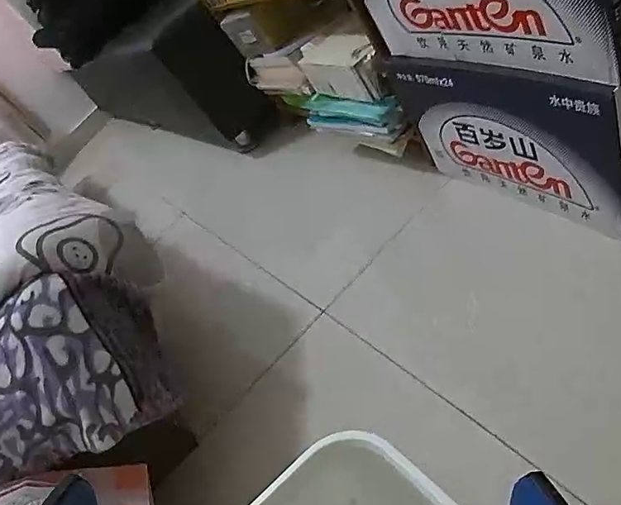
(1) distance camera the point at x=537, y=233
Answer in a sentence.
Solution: It's roughly 0.686 m from the lens.
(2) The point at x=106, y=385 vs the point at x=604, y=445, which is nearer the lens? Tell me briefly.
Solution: Looks like the point at x=604, y=445.
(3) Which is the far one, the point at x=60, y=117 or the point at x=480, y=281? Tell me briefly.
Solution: The point at x=60, y=117, I'd say.
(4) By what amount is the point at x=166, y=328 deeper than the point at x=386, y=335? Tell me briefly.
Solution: 0.264 m.
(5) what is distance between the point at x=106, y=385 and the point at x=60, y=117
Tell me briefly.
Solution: Approximately 2.125 m.
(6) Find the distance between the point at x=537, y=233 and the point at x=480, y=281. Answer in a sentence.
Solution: That's roughly 0.115 m.
